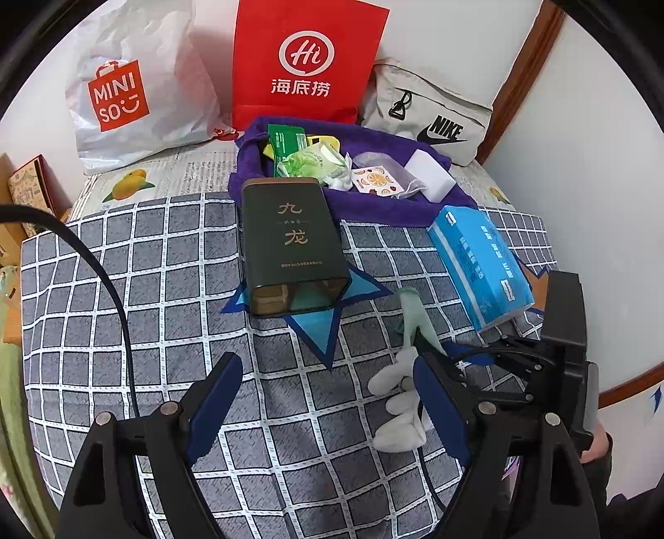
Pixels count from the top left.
Kindly provide the distance between the blue tissue pack at (482, 265) and point (371, 176). Measure in m. Answer: 0.200 meters.
What is the true 3D distance from the checked bedspread at (145, 290) to point (456, 471)? Measure in m. Answer: 0.359 meters.
What is the distance between the camera and the blue tissue pack at (482, 265)? Measure in m. Answer: 0.251 meters.
From where this photo was taken, how far away is point (386, 101)? Measure in m. Answer: 0.376 meters.
how far away is the checked bedspread at (145, 290) from the camera in this shot
Measure in m. Answer: 0.205 meters.
